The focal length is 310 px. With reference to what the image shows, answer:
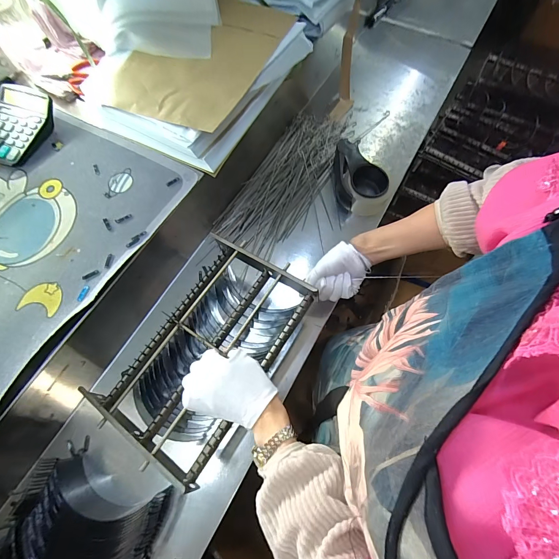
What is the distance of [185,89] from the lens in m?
0.531

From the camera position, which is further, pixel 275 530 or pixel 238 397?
pixel 238 397

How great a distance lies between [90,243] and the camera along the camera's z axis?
0.477 m

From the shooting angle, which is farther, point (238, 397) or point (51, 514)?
point (51, 514)

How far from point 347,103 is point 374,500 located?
84.9 cm

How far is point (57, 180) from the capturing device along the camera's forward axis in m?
0.519

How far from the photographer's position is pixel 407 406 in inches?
6.92

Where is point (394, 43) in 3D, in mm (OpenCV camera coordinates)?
(396, -814, 1069)

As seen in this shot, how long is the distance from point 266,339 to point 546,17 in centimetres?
196.2

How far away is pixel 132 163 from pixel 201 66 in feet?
0.704

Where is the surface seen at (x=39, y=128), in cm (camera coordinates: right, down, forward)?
(-41.8, -26.3, 54.0)

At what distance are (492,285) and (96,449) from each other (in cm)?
60.0

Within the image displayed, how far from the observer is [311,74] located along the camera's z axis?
0.803 metres

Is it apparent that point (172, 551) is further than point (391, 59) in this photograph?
No

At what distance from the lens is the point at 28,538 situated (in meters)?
0.405

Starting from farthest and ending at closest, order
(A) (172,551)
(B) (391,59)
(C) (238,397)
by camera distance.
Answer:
(B) (391,59), (A) (172,551), (C) (238,397)

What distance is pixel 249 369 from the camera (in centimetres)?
40.0

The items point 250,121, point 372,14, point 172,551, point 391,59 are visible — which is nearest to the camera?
point 172,551

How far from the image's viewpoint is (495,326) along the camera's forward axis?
0.548 feet

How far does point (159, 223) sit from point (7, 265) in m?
0.226

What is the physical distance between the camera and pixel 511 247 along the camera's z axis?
191 mm

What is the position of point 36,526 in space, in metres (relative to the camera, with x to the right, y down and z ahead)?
(-0.322, 0.327, 0.410)

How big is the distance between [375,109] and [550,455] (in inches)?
34.13
